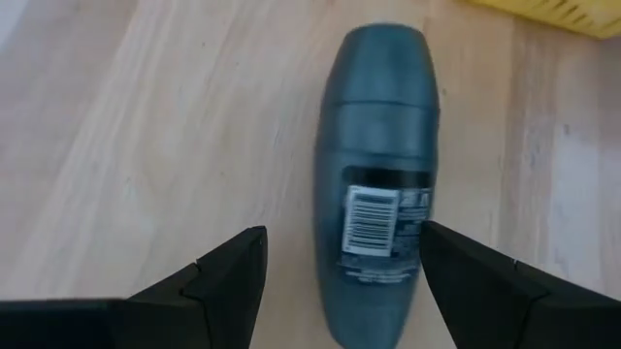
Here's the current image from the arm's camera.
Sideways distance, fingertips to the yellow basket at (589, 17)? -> The left-right offset of the yellow basket at (589, 17) with respect to the end effector is 12.1 centimetres to the right.
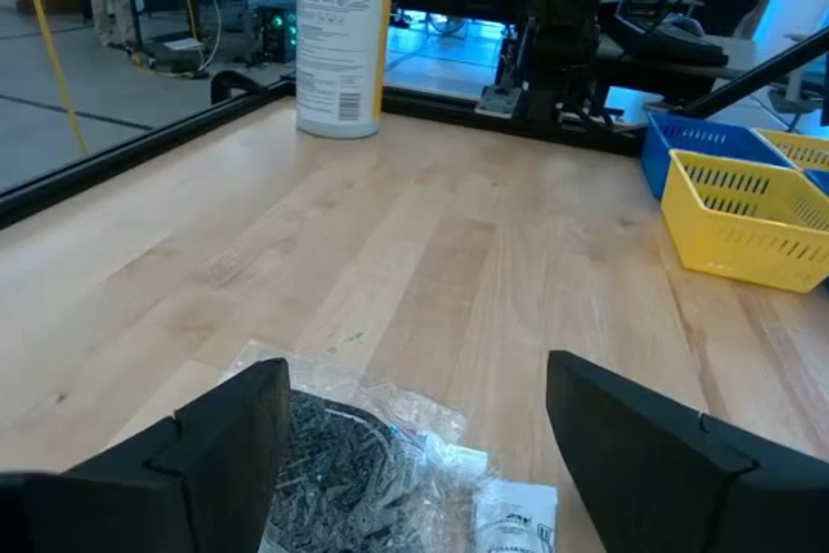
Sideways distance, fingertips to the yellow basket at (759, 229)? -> The left-right offset of the yellow basket at (759, 229) with respect to the end effector is 27.2 centimetres to the right.
